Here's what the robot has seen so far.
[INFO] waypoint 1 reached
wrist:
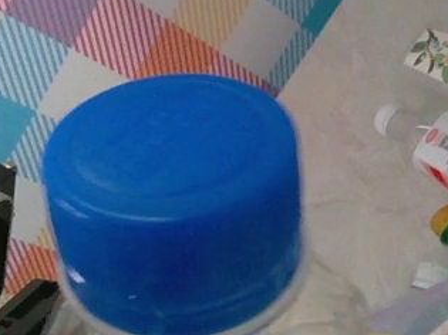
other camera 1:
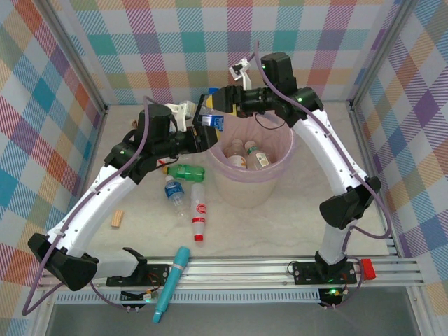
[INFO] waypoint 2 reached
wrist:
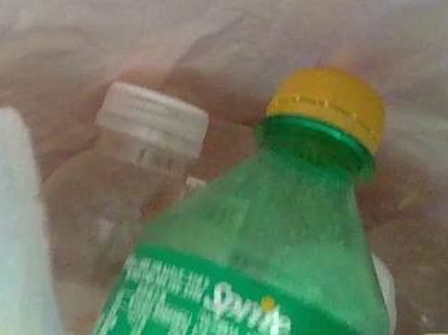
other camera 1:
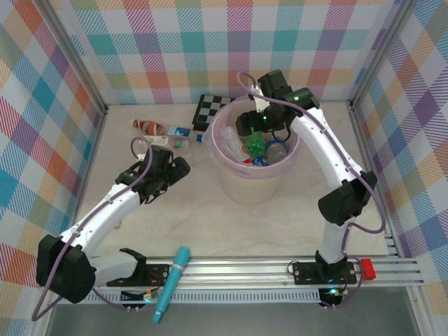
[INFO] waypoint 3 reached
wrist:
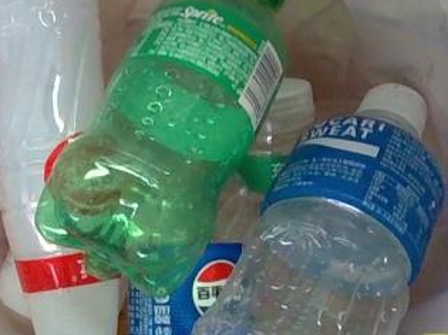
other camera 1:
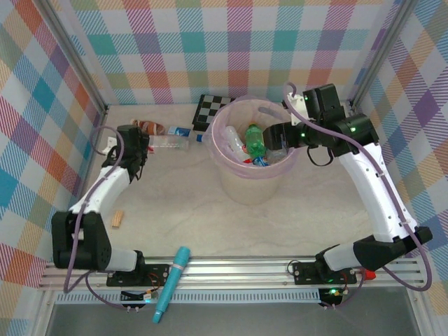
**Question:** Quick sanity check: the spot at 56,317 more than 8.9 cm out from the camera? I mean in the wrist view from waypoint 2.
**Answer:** yep

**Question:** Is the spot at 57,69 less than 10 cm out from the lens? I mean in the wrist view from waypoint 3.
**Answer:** nope

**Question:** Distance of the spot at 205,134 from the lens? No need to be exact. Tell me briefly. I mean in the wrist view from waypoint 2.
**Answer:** I'd estimate 22 cm.

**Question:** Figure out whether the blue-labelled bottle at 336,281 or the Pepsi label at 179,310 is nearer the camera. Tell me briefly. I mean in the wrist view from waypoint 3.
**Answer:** Pretty sure it's the blue-labelled bottle.

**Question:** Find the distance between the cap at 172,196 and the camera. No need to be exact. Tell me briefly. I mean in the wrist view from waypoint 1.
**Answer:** Its depth is about 7 cm.

